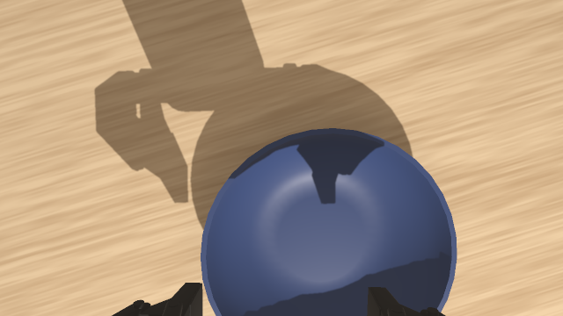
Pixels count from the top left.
Measured point to point, the surface at 38,238 and the bowl near 327,230 are 18.9 cm apart.
Seen from the camera, the bowl near 327,230 lies at a depth of 21.8 cm.
The depth at the surface at 424,288 is 20.1 cm.
Checking the surface at 451,234 against the surface at 462,73, the one with less depth is the surface at 451,234.
